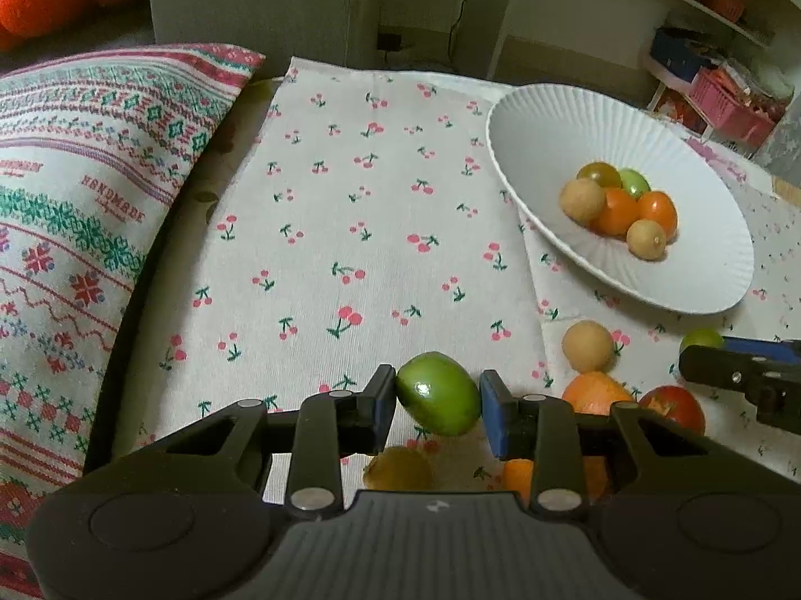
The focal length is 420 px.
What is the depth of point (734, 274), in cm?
22.7
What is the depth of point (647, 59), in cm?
112.5
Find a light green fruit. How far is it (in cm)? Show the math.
Location: (440, 394)
Opposite edges: (409, 360), (470, 430)
Size in pixels = sqrt((470 - 409)^2 + (430 - 360)^2) = 93 px
Actual size: about 3.4 cm
Distance from the camera = focal length * actual size / size in pixels = 420 * 3.4 / 93 = 15.4 cm
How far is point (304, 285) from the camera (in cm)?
20.6
